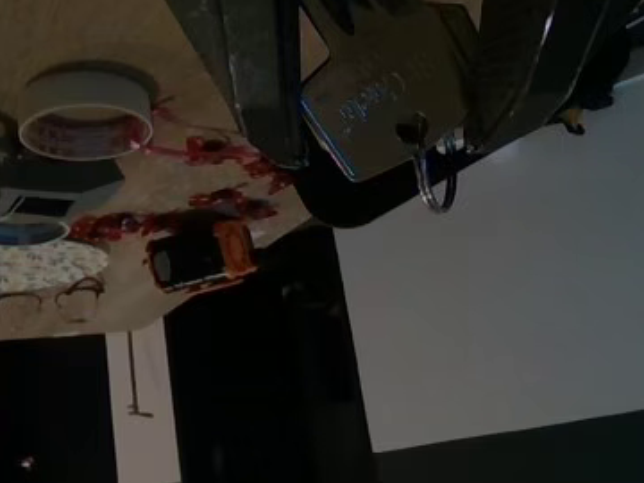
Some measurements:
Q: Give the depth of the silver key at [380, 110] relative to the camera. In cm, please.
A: 11
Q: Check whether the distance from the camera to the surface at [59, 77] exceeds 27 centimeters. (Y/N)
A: Y.
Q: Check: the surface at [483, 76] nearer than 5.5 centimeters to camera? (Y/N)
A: N.
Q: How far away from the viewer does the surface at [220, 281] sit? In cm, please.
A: 69
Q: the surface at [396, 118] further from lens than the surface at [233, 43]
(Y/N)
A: Y.
